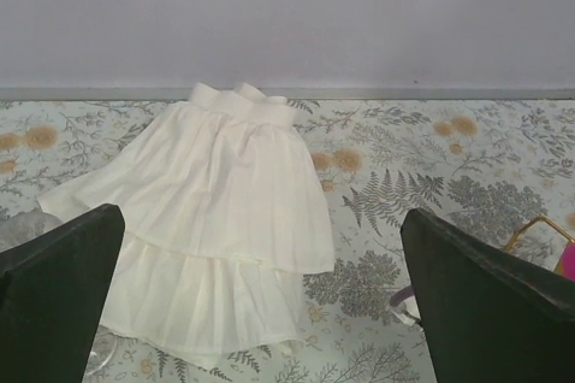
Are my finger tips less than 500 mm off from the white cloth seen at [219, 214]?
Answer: yes
